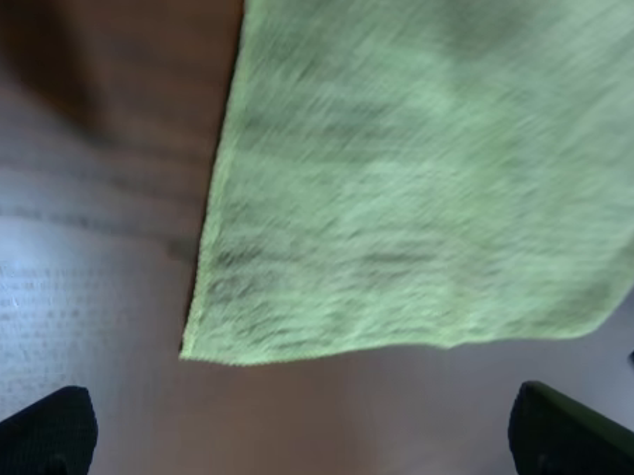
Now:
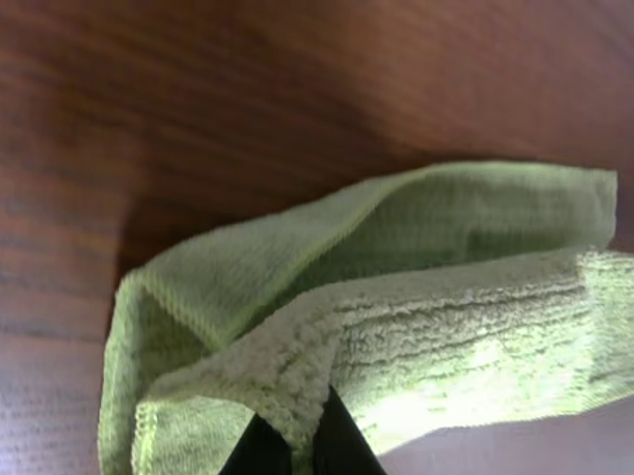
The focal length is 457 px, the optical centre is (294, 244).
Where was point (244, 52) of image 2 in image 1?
out of view
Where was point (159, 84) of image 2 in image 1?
out of view
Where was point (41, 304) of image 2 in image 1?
out of view
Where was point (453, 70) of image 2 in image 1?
out of view
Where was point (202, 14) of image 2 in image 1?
out of view
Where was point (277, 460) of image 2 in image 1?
on the gripper
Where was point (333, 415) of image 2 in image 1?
on the gripper
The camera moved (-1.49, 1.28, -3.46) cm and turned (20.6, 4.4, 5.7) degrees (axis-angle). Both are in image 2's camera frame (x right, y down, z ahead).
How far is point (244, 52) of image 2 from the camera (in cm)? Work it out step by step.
In image 1: out of view, so can't triangulate
Depth ≈ 15.1 cm
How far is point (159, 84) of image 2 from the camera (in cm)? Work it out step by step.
In image 1: out of view, so can't triangulate
Depth ≈ 14.0 cm
